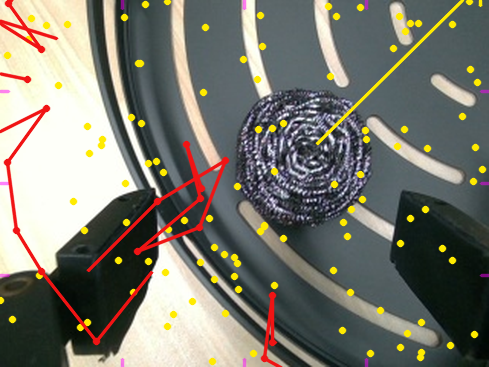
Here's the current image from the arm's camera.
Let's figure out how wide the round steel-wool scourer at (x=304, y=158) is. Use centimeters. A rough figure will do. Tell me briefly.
Around 6 cm across.
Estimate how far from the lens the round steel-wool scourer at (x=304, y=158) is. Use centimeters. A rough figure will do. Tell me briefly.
Roughly 14 cm from the viewpoint.
